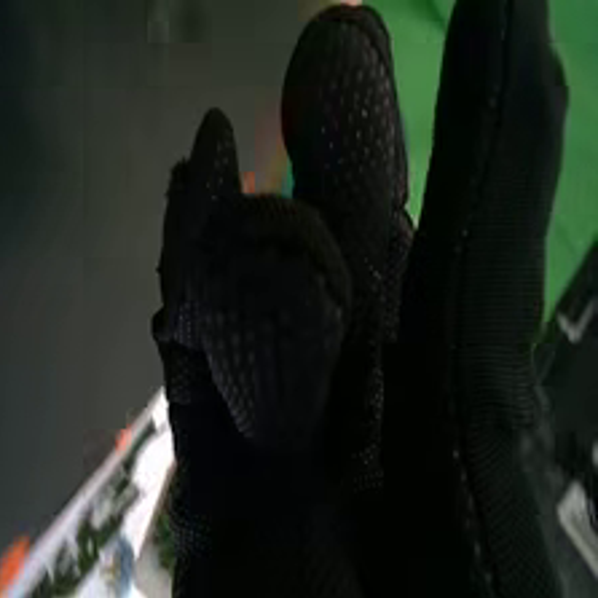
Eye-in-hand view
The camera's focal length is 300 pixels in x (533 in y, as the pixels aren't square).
The 3D distance between the surface at (564, 36) and the surface at (572, 382) comes to one hundred forty-two centimetres.
From the camera's viewpoint, the farther of the surface at (577, 384) and the surface at (124, 500) is the surface at (577, 384).
Between the surface at (564, 36) and the surface at (556, 347), the object deeper in the scene is the surface at (556, 347).
Going straight from the surface at (577, 384) to the surface at (567, 368) covers ten centimetres.
